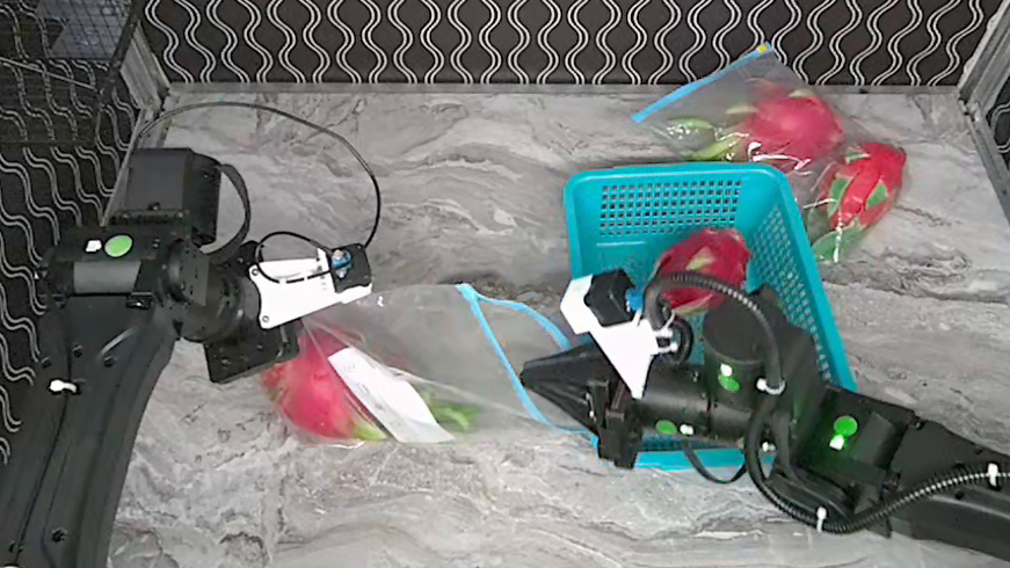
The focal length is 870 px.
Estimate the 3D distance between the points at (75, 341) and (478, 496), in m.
0.497
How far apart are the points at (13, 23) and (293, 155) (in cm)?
35.7
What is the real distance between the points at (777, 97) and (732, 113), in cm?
6.2
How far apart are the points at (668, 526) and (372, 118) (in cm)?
65.2
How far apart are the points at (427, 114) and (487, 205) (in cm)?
18.4
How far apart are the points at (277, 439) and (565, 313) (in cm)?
44.3
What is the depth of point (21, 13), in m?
0.958
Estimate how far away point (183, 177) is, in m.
0.606
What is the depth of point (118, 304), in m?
0.501
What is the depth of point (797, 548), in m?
0.847
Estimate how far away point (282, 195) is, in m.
1.122
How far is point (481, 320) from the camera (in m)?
0.664
